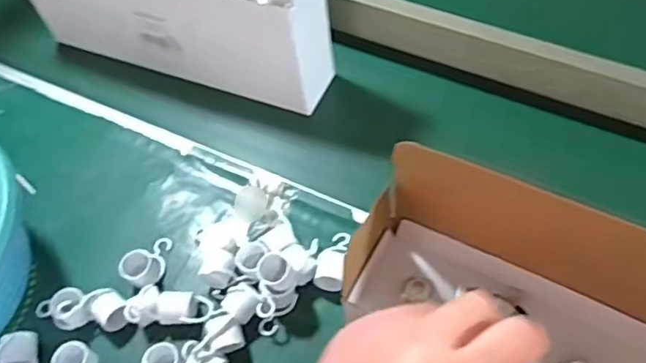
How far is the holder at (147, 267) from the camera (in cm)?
56.1
